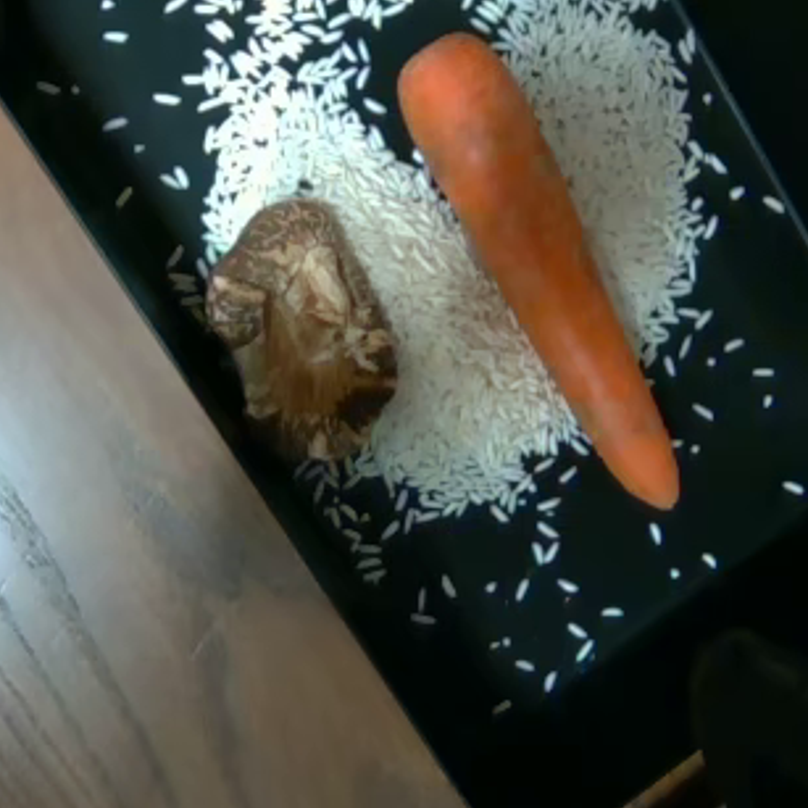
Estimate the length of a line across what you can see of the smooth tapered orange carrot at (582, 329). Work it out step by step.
Physical span ≈ 13.7 cm
Endpoints: (429, 45), (675, 501)
Apparent span = √((675 − 429)² + (501 − 45)²) = 518 px
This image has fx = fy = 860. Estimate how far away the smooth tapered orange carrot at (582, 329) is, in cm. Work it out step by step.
Distance = focal length × physical span / apparent span = 860 × 13.7 / 518 = 22.7 cm
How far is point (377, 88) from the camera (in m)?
0.232
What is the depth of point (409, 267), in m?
0.233
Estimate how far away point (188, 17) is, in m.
0.224
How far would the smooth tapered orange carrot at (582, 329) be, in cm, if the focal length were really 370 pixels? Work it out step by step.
Distance = focal length × physical span / apparent span = 370 × 13.7 / 518 = 9.8 cm
